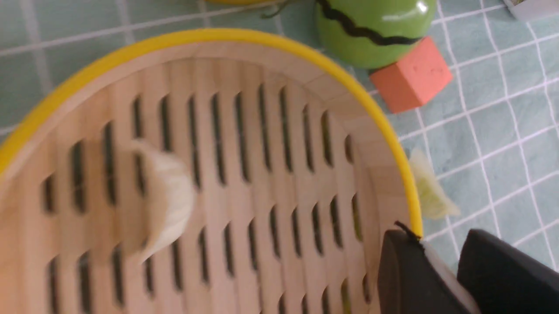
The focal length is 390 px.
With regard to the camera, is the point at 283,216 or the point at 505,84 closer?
the point at 283,216

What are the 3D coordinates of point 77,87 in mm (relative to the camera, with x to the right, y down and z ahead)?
(-84, -31, 163)

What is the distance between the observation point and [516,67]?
36.7 cm

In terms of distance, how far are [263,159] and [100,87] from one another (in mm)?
91

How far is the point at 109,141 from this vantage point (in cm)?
20.1

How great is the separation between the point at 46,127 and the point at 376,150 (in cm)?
16.5

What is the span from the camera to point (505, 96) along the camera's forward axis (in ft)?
1.174

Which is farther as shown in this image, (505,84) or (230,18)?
(505,84)

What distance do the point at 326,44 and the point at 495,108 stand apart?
0.186 meters

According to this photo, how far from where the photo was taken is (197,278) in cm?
20.5

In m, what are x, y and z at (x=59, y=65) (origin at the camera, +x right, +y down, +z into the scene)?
(-0.123, -0.053, 0.219)

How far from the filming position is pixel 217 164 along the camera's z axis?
0.218 m

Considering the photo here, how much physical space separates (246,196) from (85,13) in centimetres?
14.0

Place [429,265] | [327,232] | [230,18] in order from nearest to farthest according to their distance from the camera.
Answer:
[429,265], [327,232], [230,18]

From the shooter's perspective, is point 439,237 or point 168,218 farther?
point 439,237

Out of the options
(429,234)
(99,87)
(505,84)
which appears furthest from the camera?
(505,84)

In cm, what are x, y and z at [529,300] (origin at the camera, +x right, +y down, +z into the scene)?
(5.3, 3.0, 8.5)

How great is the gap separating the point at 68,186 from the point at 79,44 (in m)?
0.088

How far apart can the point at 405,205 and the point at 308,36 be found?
13.8cm

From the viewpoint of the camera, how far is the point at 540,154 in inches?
14.47

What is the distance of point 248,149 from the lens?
22.2cm

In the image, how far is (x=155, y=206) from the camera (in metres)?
0.193

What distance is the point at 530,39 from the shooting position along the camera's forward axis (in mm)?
380
